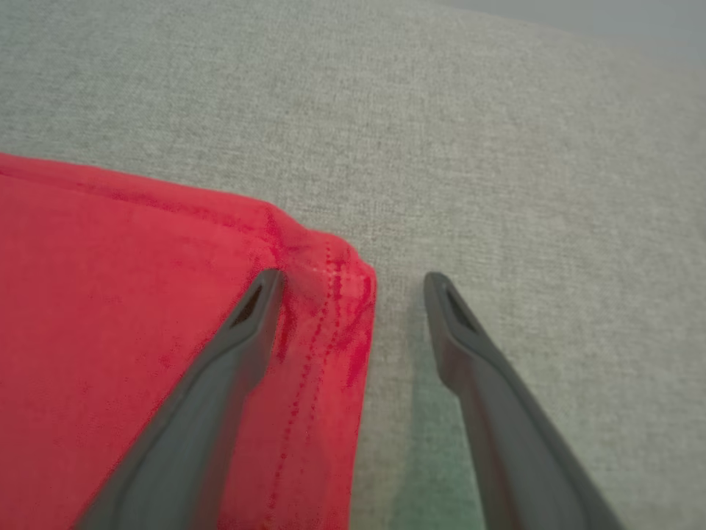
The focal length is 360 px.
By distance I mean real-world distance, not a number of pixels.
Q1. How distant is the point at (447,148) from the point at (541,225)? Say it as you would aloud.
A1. four centimetres

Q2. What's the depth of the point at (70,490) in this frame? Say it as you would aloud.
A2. eight centimetres

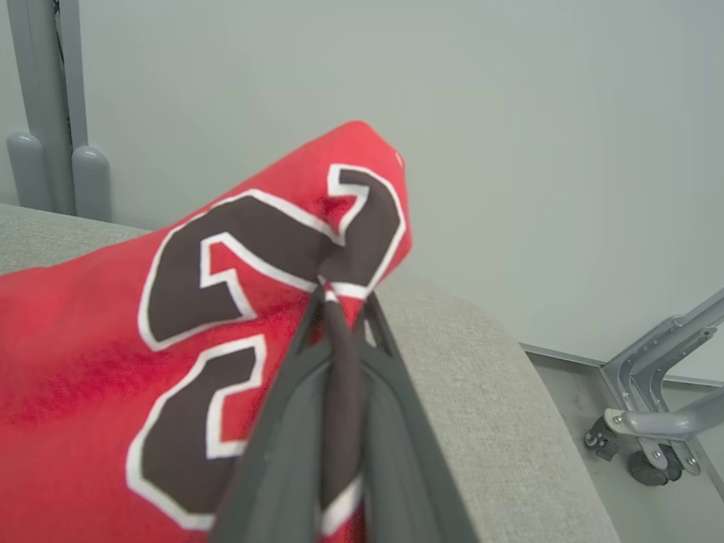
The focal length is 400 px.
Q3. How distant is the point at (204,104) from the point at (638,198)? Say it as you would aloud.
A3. fifty-seven centimetres

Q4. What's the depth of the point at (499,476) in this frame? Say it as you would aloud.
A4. twenty-one centimetres

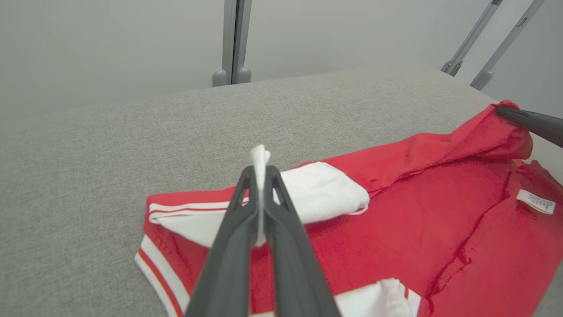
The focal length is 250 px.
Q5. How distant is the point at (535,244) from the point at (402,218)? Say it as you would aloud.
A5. thirteen centimetres

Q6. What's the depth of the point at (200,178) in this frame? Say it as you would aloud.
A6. twenty-two centimetres

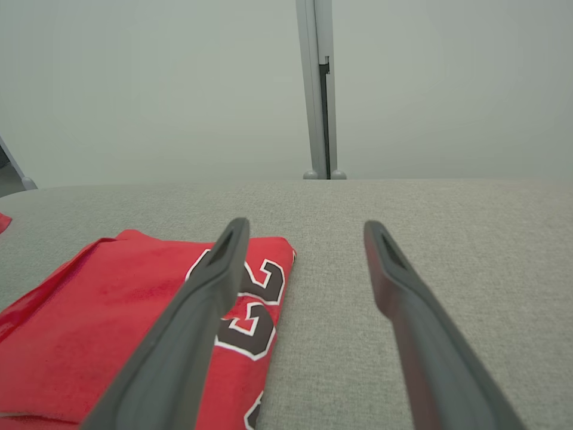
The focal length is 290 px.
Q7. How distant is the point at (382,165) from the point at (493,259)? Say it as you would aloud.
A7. forty-six centimetres

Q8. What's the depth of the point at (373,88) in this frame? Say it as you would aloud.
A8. fifty-nine centimetres

